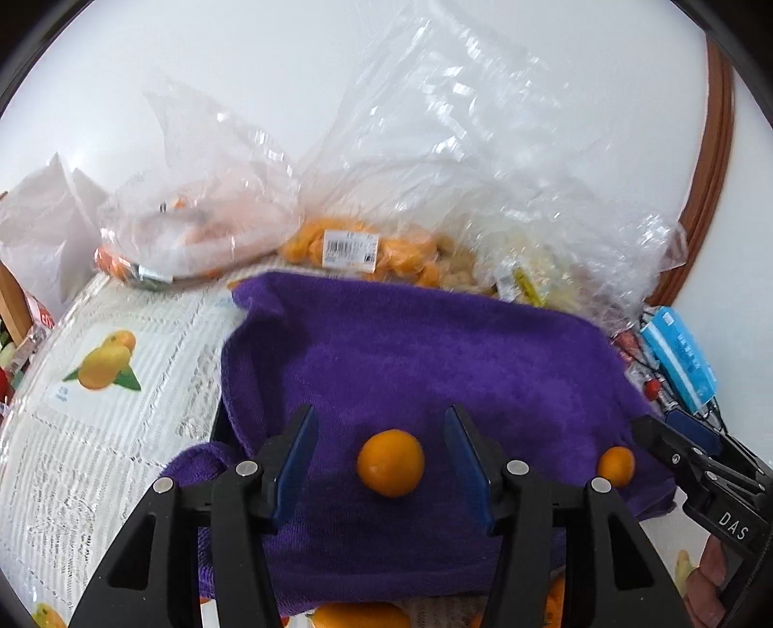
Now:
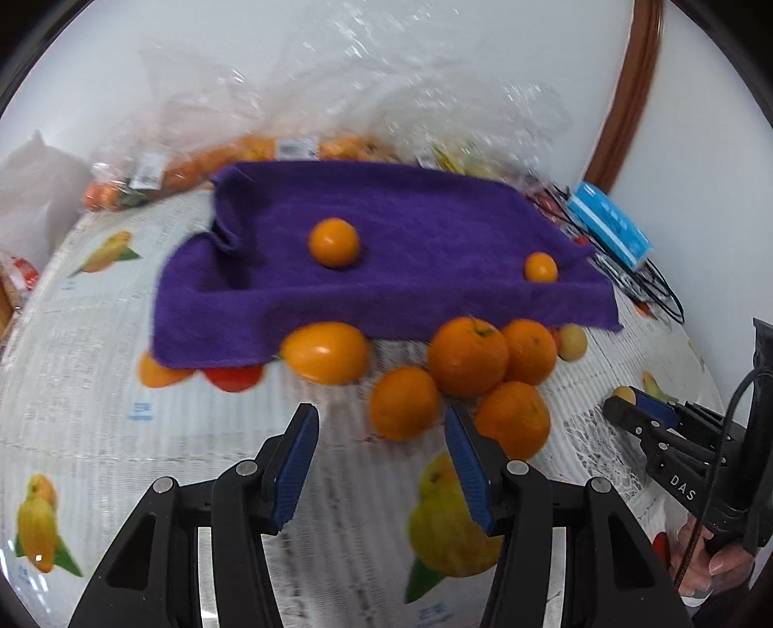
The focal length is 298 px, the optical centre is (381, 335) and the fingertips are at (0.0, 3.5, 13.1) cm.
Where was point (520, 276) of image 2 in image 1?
[593, 469]
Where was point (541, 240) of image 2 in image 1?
[619, 407]
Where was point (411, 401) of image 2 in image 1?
out of view
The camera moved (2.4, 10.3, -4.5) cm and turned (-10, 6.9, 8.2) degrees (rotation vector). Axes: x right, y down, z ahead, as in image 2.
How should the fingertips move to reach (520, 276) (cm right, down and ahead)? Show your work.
In image 1: (593, 469)
Lens distortion: too large to triangulate
Depth by eye ~ 24.5 cm
Right of the camera ~ 12.6 cm
Down from the camera ~ -5.4 cm
From the fingertips = (right, down, depth) - fingertips = (12.6, -5.4, 24.5) - (0.0, 3.5, 13.1) = (12.6, -8.9, 11.4) cm
Is that point where the fingertips would close? no
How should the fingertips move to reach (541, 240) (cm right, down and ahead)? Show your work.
In image 1: (619, 407)
Lens distortion: too large to triangulate
Depth by eye ~ 27.7 cm
Right of the camera ~ 17.3 cm
Down from the camera ~ -10.3 cm
From the fingertips = (right, down, depth) - fingertips = (17.3, -10.3, 27.7) - (0.0, 3.5, 13.1) = (17.3, -13.8, 14.6) cm
Is that point where the fingertips would close? no
